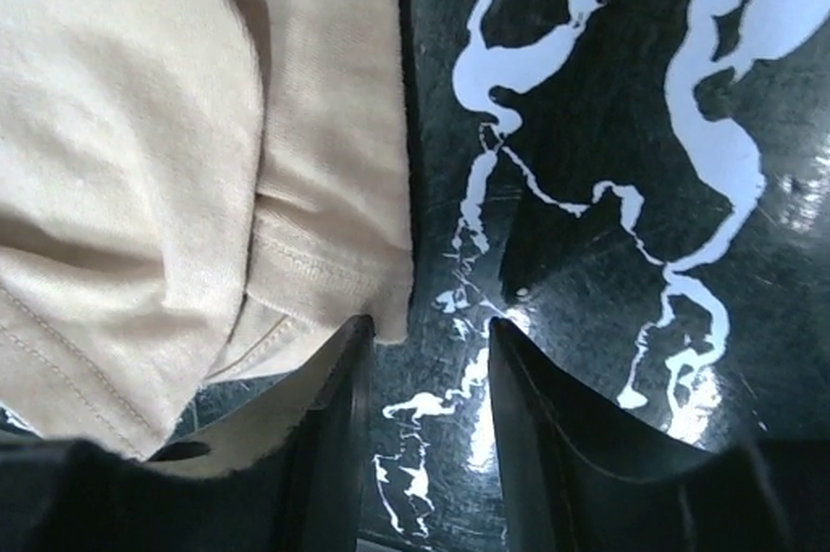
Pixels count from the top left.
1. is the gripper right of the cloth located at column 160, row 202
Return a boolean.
True
